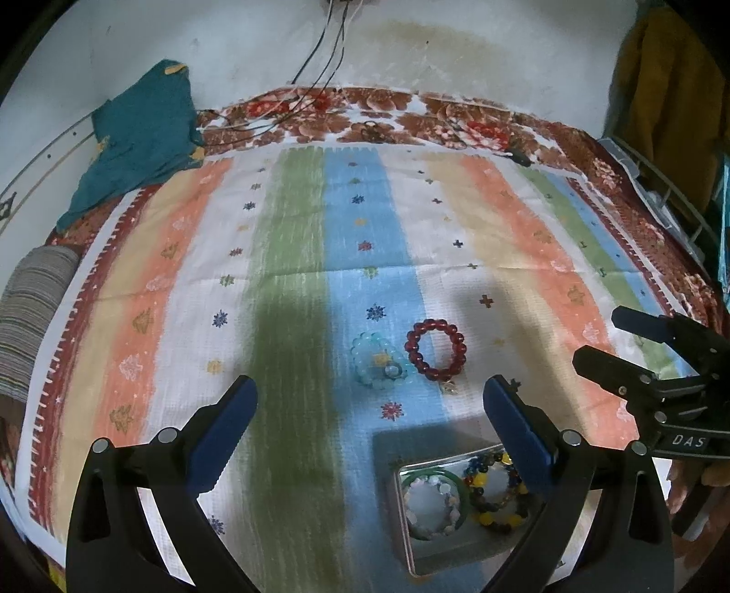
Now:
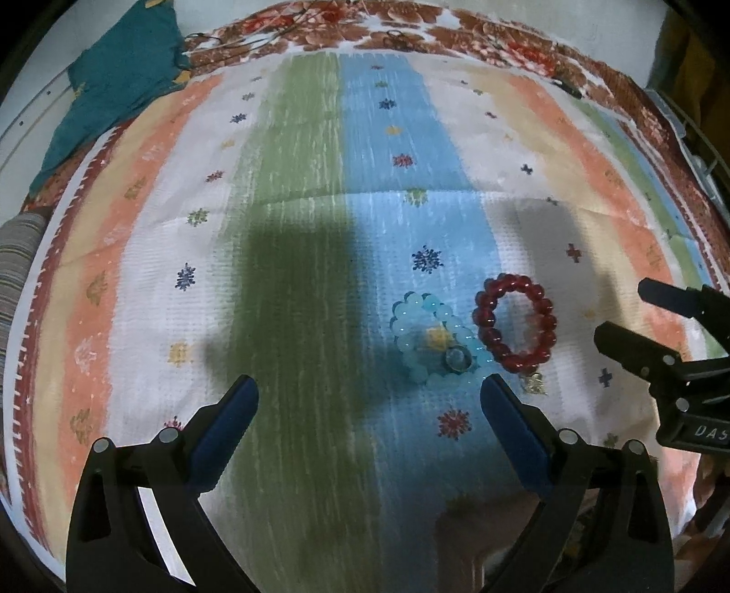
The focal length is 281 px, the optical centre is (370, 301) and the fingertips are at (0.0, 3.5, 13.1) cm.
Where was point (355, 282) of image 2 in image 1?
[330, 326]
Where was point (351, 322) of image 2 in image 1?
[326, 349]
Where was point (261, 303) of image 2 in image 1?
[271, 337]
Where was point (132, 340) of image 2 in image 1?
[177, 359]
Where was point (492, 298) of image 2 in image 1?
[417, 334]
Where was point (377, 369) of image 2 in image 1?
[342, 376]
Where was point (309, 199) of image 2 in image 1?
[302, 274]
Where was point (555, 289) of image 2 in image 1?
[467, 326]
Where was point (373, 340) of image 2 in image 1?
[340, 360]
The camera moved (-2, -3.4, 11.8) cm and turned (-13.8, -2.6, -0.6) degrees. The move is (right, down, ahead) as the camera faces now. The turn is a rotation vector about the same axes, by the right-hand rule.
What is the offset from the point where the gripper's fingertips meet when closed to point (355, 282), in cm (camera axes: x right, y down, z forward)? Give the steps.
Same point in image 1: (330, 326)
Lens distortion: small
With the camera's turn undone = (330, 326) rotated by (13.8, 2.6, 0.6) degrees = (343, 258)
Shift in y = 258 - 282 = -24 px
Pixels from centre = 258 - 301 = -43 px
Depth = (focal length * move down - pixels from centre * move ahead) / shift = (281 * (-3.4) - (-43) * 11.8) / (-24) = (-955.4 - (-507.4)) / (-24) = -448 / (-24) = 18.7 cm
Right of the camera = (x - centre x) * depth / focal length = (355 - 370) * 18.7 / 281 = -1.0 cm
Down from the camera = (y - centre y) * depth / focal length = (282 - 301) * 18.7 / 281 = -1.3 cm
From the fingertips = (right, down, depth) - fingertips = (-1.0, -1.3, 18.7) - (0.0, 3.5, 13.1) = (-1.0, -4.8, 5.6) cm
Between the fingers? no
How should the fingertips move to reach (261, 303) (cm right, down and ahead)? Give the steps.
Same point in image 1: (271, 337)
Lens distortion: too large to triangulate
Depth by eye: about 18.0 cm
Right of the camera: about -7.4 cm
Down from the camera: about 0.1 cm
From the fingertips = (right, down, depth) - fingertips = (-7.4, 0.1, 18.0) - (0.0, 3.5, 13.1) = (-7.4, -3.4, 4.9) cm
Between the fingers? no
